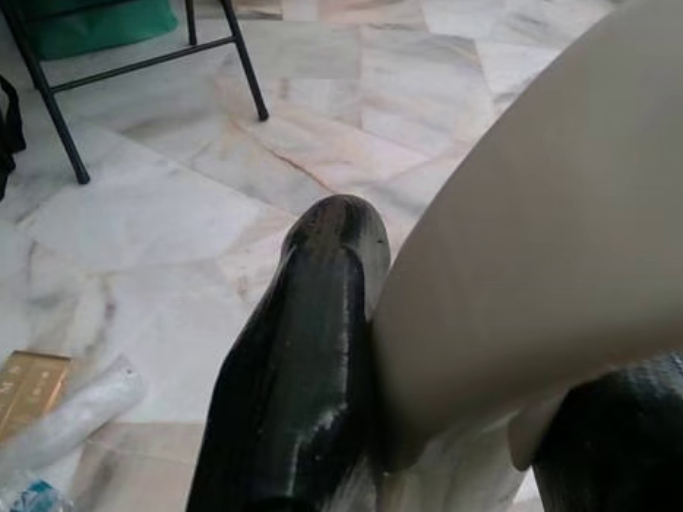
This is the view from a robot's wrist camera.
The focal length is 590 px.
Would you say the spot at pixel column 43, row 445 or the spot at pixel column 92, row 186 is farther from the camera? -> spot at pixel column 92, row 186
Distance, the spot at pixel column 261, row 163 to the spot at pixel column 674, row 360? Report lengths in cm. Just the number. -> 114.9
Do you think the spot at pixel column 133, row 468 or the spot at pixel column 242, row 114 is closer to the camera? -> spot at pixel column 133, row 468
Depth estimate for the spot at pixel column 674, row 360, please. Report lengths in cm. Just the number. -> 6.3
hey which is further back, the spot at pixel column 233, row 284 or the spot at pixel column 261, row 163 -> spot at pixel column 261, row 163
The spot at pixel column 233, row 284 from the spot at pixel column 133, row 468, distance? Report lengths in cm. Just the number. -> 31.6
